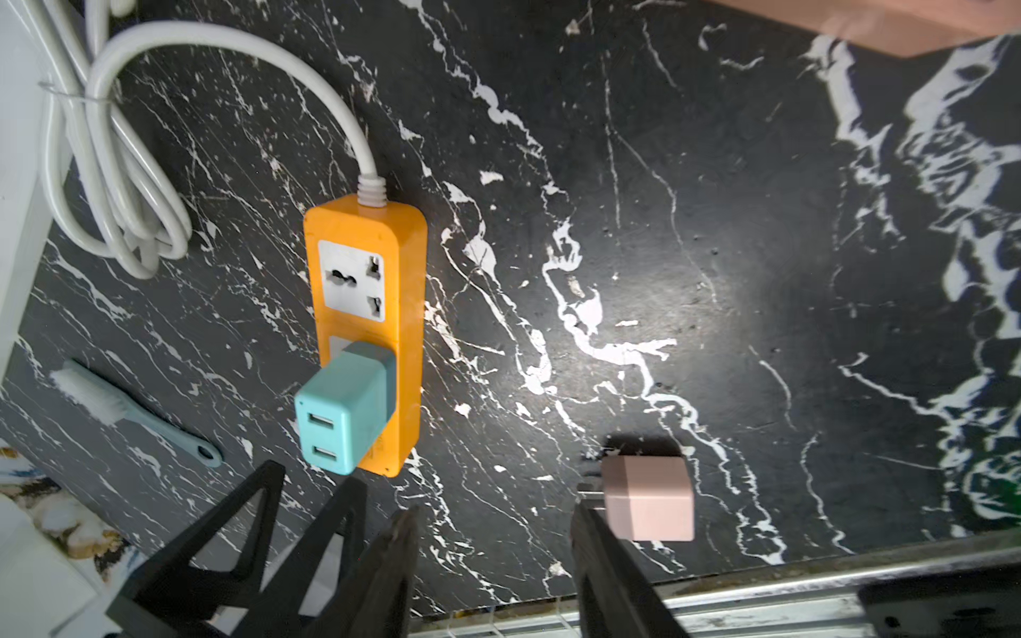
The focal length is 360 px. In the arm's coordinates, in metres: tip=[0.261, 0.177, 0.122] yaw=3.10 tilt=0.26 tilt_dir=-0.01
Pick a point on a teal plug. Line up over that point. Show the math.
Teal plug: pixel (345, 402)
Spot straight below the gripper: (552, 327)
Offset right in the image: about -0.076 m
Offset up in the image: about -0.006 m
Image right, in the arm's axes = (cos(yaw), sin(yaw)) = (cos(3.10), sin(3.10)) = (-0.999, 0.042)
Image up, in the arm's axes = (-sin(yaw), cos(yaw)) = (-0.042, -0.999)
Move = offset right * image right + offset up * image up = -0.076 * (-0.999, 0.042) + (-0.006) * (-0.042, -0.999) = (0.076, 0.003) m
Goal = tip + move = (0.261, 0.177) + (0.076, 0.003) = (0.337, 0.180) m
Length of the move = sqrt(0.076^2 + 0.003^2) = 0.076 m
Lined up to begin with (within 0.02 m)? 0.076 >= 0.02, so no
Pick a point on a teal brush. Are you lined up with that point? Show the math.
Teal brush: pixel (90, 391)
Spot straight below the gripper: (552, 327)
Offset right in the image: about -0.400 m
Offset up in the image: about -0.105 m
Image right, in the arm's axes = (cos(yaw), sin(yaw)) = (cos(3.10), sin(3.10)) = (-0.999, 0.042)
Image up, in the arm's axes = (-sin(yaw), cos(yaw)) = (-0.042, -0.999)
Move = offset right * image right + offset up * image up = -0.400 * (-0.999, 0.042) + (-0.105) * (-0.042, -0.999) = (0.404, 0.088) m
Goal = tip + move = (0.261, 0.177) + (0.404, 0.088) = (0.665, 0.265) m
Length of the move = sqrt(0.404^2 + 0.088^2) = 0.413 m
Lined up (within 0.02 m)? 0.413 >= 0.02, so no
